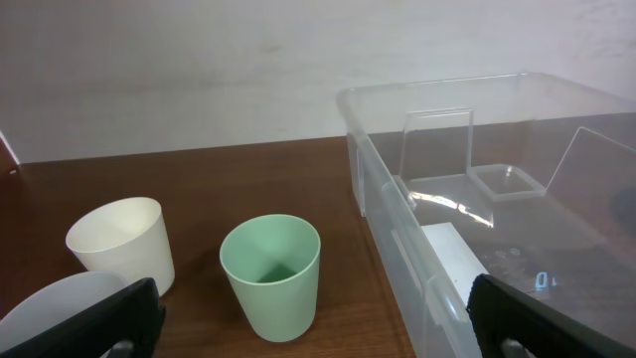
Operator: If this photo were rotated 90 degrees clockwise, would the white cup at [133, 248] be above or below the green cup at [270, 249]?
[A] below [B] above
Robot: B
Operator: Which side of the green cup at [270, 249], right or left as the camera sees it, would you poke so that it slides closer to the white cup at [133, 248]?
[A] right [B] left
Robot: A
